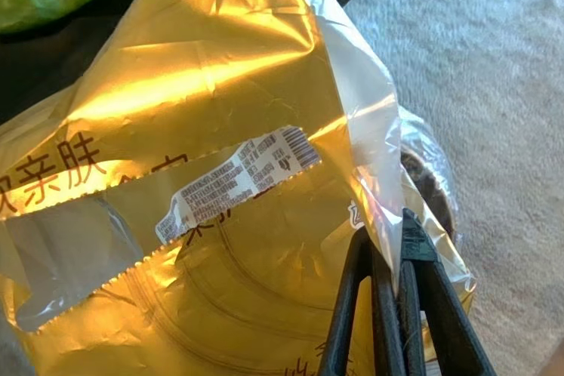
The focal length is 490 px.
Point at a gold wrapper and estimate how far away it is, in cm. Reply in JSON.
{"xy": [183, 229], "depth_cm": 12.6}
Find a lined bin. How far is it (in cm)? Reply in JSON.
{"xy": [428, 180], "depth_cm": 44.2}
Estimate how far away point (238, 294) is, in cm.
13.8
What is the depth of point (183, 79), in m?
0.109
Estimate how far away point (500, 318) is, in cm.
73.1
